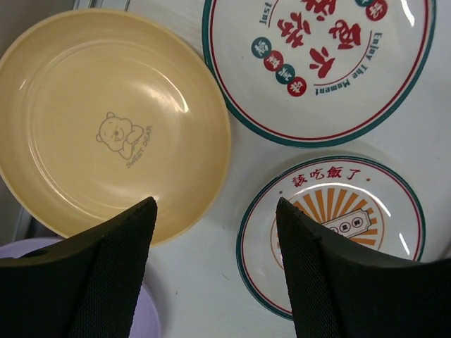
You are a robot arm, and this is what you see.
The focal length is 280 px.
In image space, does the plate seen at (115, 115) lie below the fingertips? no
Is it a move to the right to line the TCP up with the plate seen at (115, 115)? no
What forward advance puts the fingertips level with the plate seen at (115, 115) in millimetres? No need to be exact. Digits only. 109
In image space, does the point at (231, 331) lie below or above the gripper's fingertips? below
